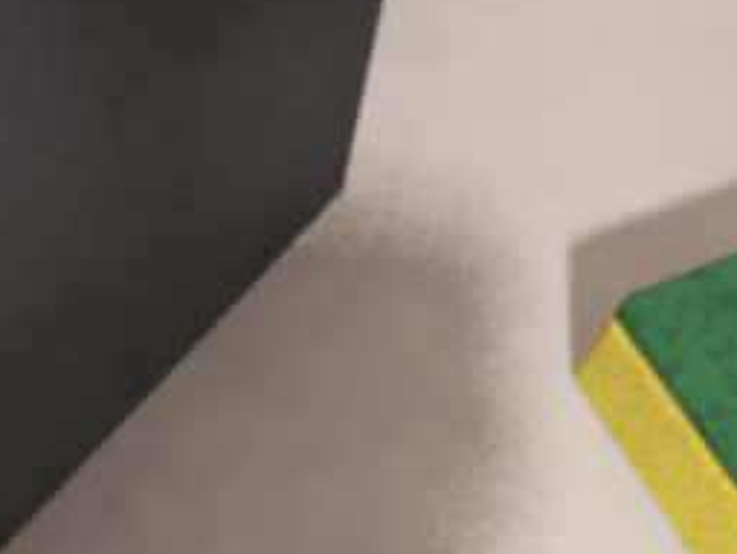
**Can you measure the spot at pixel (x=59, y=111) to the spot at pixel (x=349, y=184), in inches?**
4.7 inches

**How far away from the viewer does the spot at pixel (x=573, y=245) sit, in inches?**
The spot at pixel (x=573, y=245) sits about 9.7 inches away.

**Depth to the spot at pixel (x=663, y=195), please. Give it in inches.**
Close to 10.1 inches.

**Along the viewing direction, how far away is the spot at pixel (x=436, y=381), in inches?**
8.7 inches from the camera.

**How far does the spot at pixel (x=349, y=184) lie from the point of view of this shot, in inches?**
Somewhere near 9.7 inches.

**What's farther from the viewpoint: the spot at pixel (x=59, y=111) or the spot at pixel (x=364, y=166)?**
The spot at pixel (x=364, y=166) is farther.

